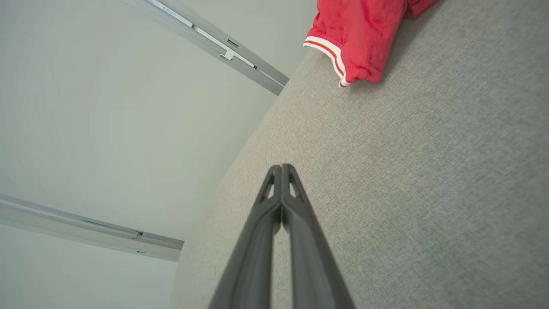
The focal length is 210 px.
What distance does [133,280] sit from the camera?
875 millimetres

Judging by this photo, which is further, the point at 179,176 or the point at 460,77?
the point at 179,176

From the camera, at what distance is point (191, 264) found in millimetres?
484

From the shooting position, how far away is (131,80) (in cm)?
68.6

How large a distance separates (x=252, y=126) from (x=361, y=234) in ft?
2.304

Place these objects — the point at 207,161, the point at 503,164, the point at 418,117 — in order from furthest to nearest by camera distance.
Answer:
1. the point at 207,161
2. the point at 418,117
3. the point at 503,164

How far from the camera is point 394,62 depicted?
0.201 metres

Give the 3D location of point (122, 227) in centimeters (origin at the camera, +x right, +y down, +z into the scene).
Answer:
(-76.9, 37.5, 105.1)

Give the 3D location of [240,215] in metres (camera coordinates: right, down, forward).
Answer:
(-0.054, 0.101, 0.347)

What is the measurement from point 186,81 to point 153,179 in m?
0.469

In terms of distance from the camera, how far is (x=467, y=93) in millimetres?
139

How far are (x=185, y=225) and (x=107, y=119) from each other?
62.6 centimetres

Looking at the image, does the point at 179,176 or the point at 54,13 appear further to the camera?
the point at 179,176

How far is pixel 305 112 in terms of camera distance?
302mm

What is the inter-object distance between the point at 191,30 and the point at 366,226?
2.339 feet

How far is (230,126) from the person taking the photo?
2.703ft

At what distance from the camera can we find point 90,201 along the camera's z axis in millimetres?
939

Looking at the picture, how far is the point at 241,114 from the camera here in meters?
0.800

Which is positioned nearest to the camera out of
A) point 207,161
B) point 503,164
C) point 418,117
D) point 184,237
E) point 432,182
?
point 503,164

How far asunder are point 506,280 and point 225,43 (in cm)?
75.3

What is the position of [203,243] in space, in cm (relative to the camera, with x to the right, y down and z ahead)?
(-15.4, 19.8, 46.0)

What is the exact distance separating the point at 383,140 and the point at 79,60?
2.876ft

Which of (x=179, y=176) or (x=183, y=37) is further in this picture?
(x=179, y=176)
